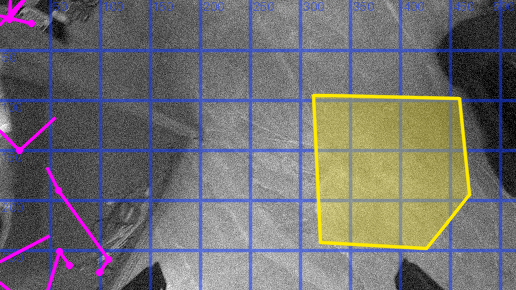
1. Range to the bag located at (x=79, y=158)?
approximately 19.0 cm
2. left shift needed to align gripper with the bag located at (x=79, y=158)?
yes
